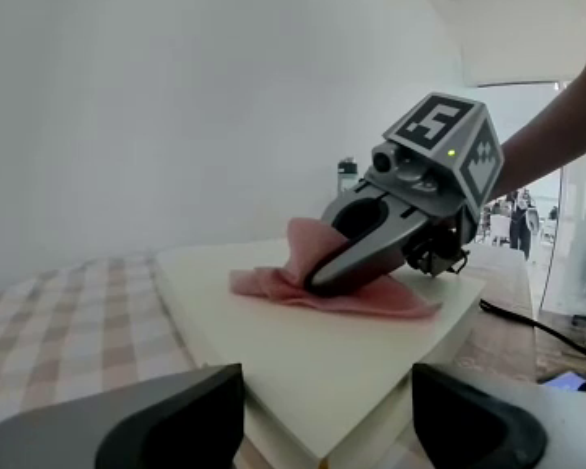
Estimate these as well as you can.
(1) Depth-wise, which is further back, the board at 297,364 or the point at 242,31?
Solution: That's the point at 242,31.
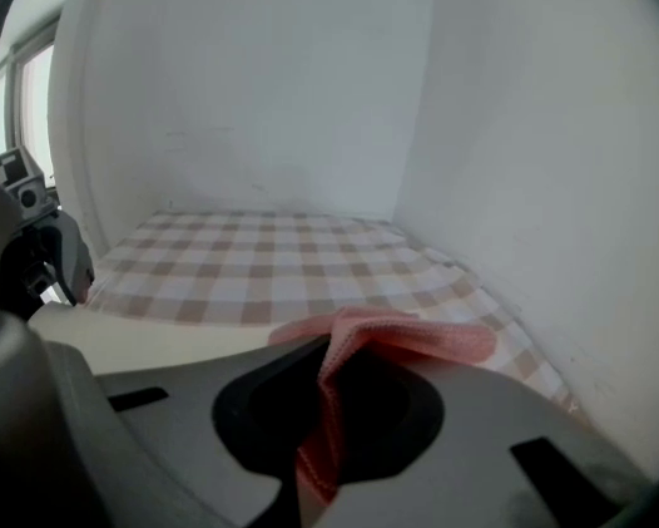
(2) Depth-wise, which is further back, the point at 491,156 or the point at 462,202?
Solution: That's the point at 462,202.
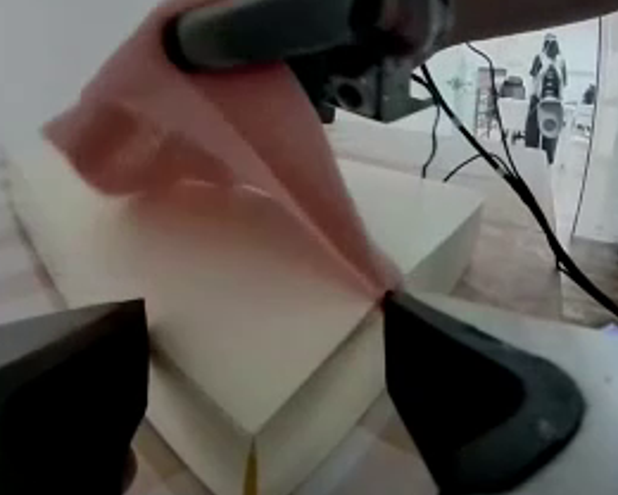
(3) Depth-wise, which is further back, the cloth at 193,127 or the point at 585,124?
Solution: That's the point at 585,124.
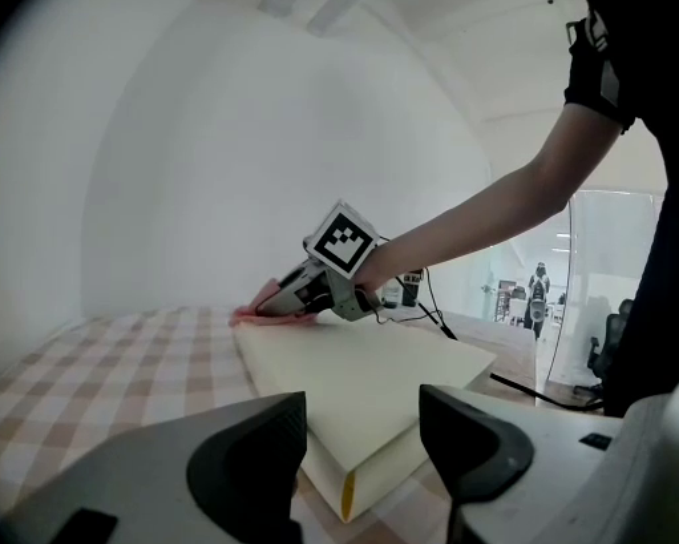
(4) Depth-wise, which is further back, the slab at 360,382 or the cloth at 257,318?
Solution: That's the cloth.
